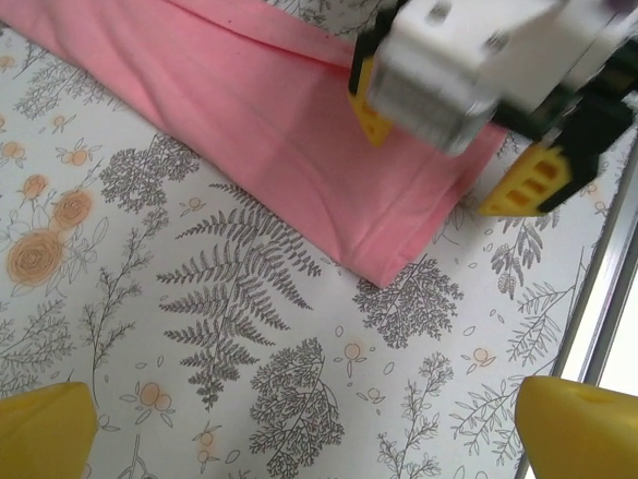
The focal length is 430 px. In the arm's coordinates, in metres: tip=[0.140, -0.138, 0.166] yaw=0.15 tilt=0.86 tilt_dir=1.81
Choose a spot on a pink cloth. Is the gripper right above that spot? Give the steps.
Pink cloth: at (228, 73)
Where the gripper would land: (333, 413)
Gap right in the image: about -0.070 m
Gap up in the image: about 0.246 m
Image right, in the arm's axes = (cos(yaw), sin(yaw)) = (cos(0.15), sin(0.15)) = (0.989, 0.149)
Image up, in the arm's axes = (-sin(yaw), cos(yaw)) = (-0.149, 0.989)
Move = gap right * image right + gap up * image up = -0.070 * (0.989, 0.149) + 0.246 * (-0.149, 0.989) = (-0.106, 0.233) m
Target = tip + move = (0.140, -0.138) + (-0.106, 0.233) = (0.034, 0.095) m
Length of the move = sqrt((-0.106)^2 + 0.233^2) = 0.256 m
Lined up (within 0.02 m)? 0.256 >= 0.02, so no
